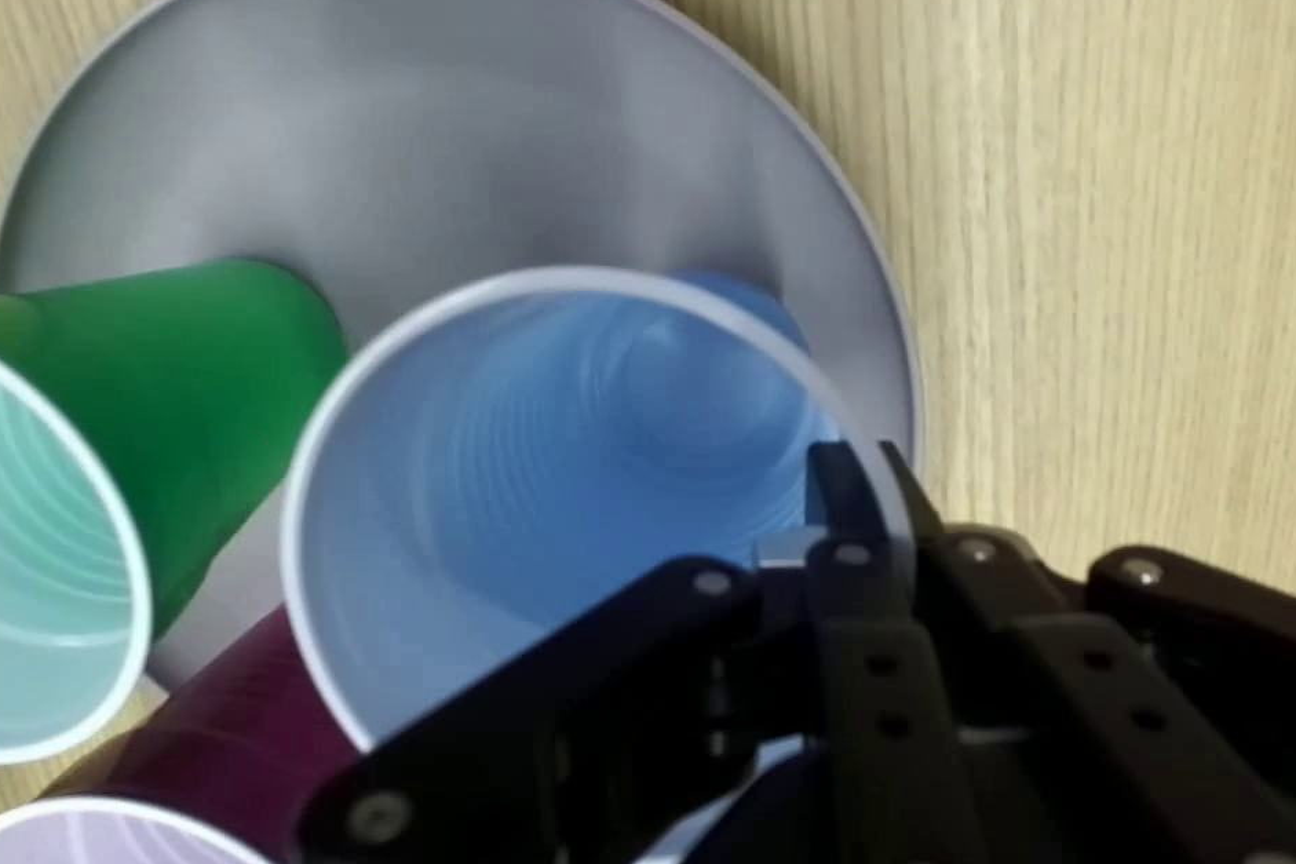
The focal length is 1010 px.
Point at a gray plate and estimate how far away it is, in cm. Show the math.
Position in the image: (411, 113)
Opposite edges: (72, 84), (868, 226)
Span in the image = √((868 − 72)² + (226 − 84)²) = 809 px
Physical span ≈ 20.7 cm
Depth = focal length × physical span / span in the image = 1010 × 20.7 / 809 = 25.8 cm
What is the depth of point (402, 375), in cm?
16.9
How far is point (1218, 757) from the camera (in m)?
0.082
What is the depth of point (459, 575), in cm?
19.4
